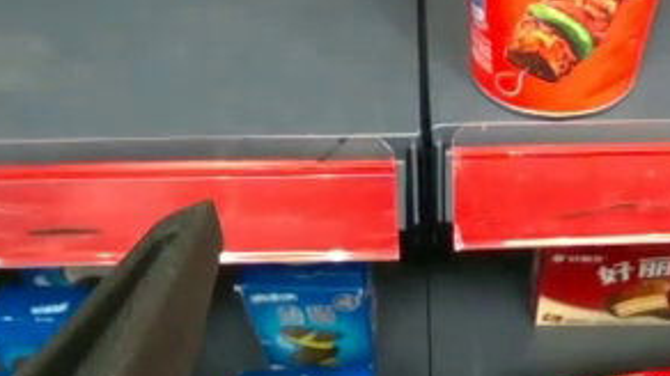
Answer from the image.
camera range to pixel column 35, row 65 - 328 mm
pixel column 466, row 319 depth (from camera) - 622 mm
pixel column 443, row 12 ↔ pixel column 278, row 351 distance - 319 mm
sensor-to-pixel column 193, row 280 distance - 115 mm
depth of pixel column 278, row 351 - 557 mm
